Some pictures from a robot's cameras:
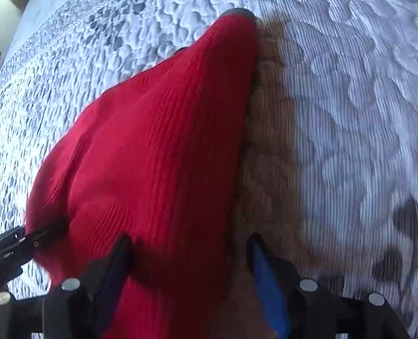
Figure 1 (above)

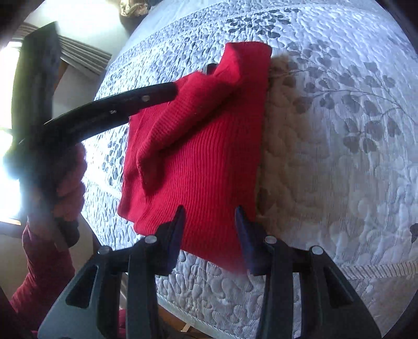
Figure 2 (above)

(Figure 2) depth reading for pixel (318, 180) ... 13.5cm
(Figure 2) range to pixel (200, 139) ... 15.7cm
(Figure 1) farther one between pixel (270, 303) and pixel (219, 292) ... pixel (219, 292)
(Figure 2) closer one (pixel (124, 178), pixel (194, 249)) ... pixel (194, 249)
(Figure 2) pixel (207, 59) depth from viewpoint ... 27.8cm
